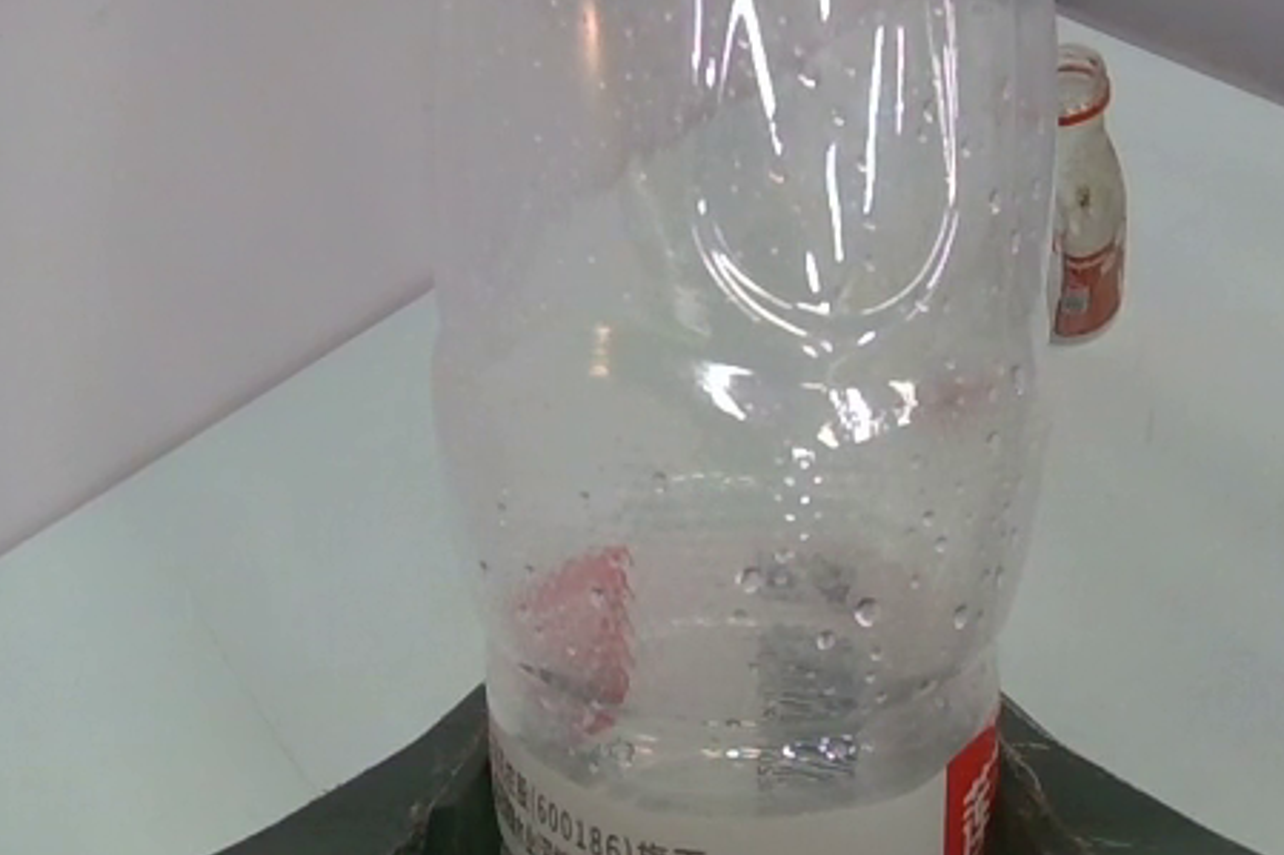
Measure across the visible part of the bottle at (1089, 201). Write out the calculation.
Real size ≈ 14.1 cm
Edges: (1085, 337), (1095, 54)
Size in the image = √((1095 - 1085)² + (337 - 54)²) = 283 px
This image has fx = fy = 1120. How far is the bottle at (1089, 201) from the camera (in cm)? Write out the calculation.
Distance from the camera = focal length · real size / size in the image = 1120 · 14.1 / 283 = 55.8 cm
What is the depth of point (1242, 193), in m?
0.637
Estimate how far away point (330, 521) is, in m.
0.614
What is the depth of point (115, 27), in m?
0.534
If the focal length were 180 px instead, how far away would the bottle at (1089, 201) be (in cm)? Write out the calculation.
Distance from the camera = focal length · real size / size in the image = 180 · 14.1 / 283 = 9.0 cm
